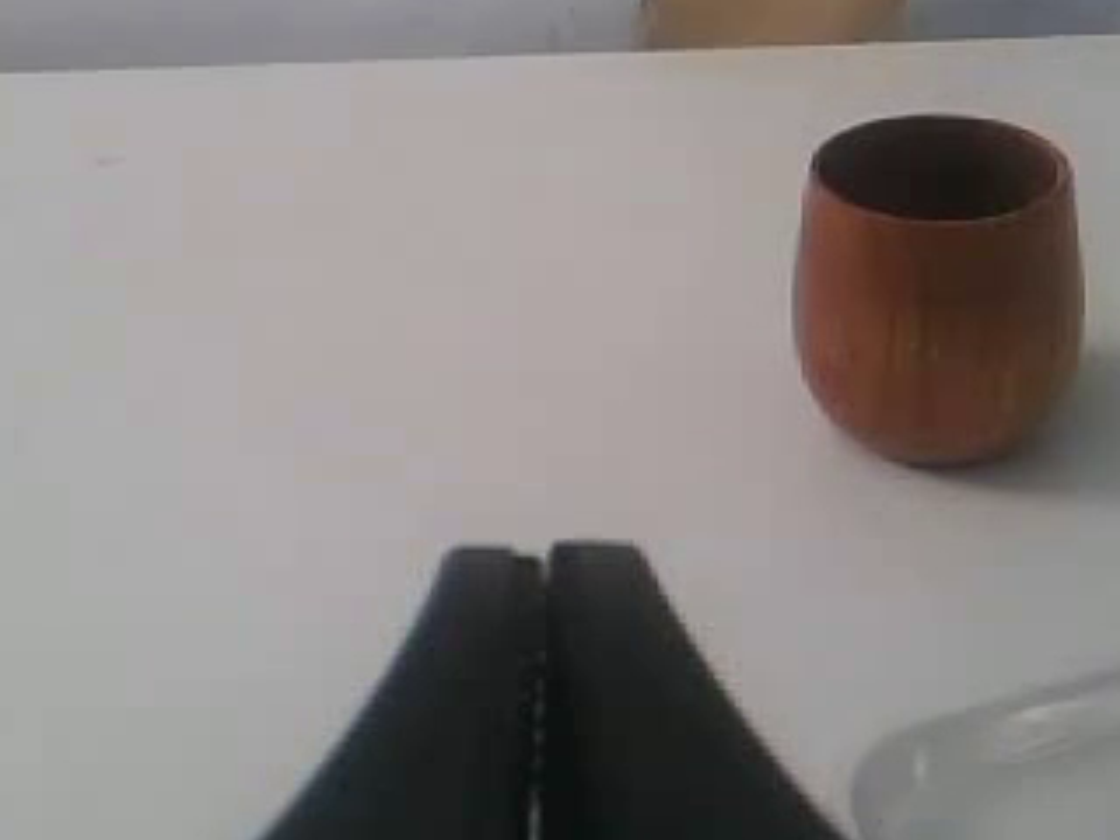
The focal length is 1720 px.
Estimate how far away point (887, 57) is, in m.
0.682
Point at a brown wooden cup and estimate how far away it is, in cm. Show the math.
Position in the image: (943, 285)
Endpoints: (939, 117), (939, 463)
Span in pixels = 463 - 117 = 346 px
True span ≈ 9.1 cm
Distance = focal length * true span / span in pixels = 1720 * 9.1 / 346 = 45.2 cm
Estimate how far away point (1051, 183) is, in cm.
42.5
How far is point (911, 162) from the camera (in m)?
0.463
